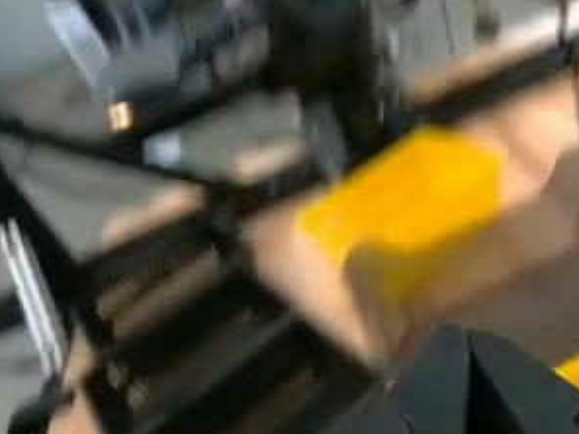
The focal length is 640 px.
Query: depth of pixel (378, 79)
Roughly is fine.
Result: 67 cm.
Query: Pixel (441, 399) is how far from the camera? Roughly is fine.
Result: 7 cm.
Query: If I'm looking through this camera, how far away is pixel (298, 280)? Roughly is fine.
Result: 58 cm.
